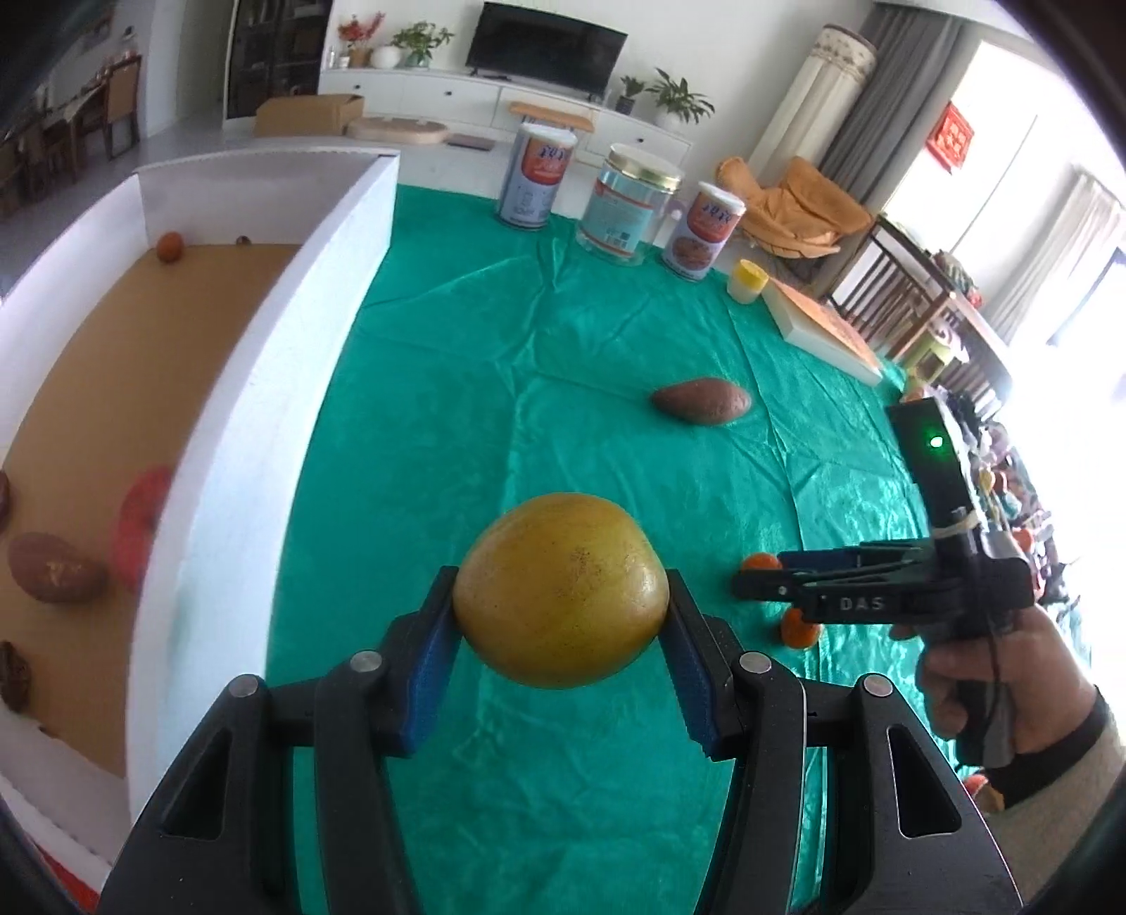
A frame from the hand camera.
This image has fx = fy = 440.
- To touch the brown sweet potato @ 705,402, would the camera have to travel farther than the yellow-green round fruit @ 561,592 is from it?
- Yes.
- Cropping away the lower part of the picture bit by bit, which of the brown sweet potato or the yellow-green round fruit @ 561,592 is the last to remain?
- The brown sweet potato.
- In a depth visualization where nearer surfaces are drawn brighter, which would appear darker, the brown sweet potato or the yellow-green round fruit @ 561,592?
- The brown sweet potato.
